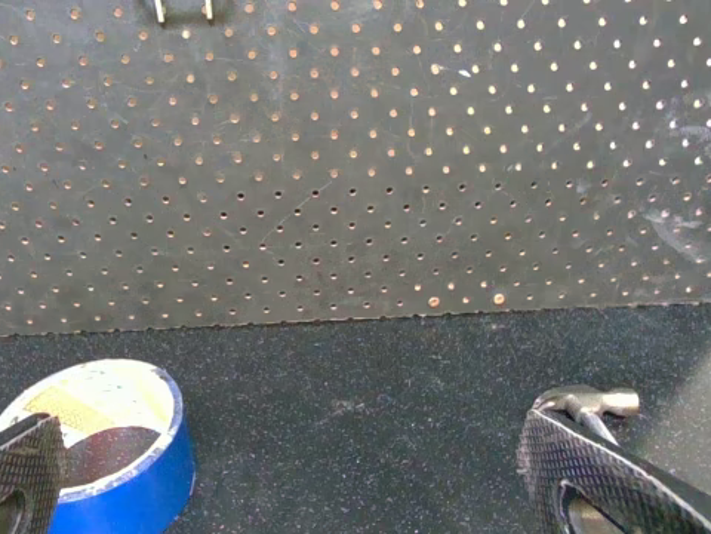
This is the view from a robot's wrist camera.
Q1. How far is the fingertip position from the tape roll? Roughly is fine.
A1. 9 inches away.

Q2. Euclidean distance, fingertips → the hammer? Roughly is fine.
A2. 10 inches, roughly.

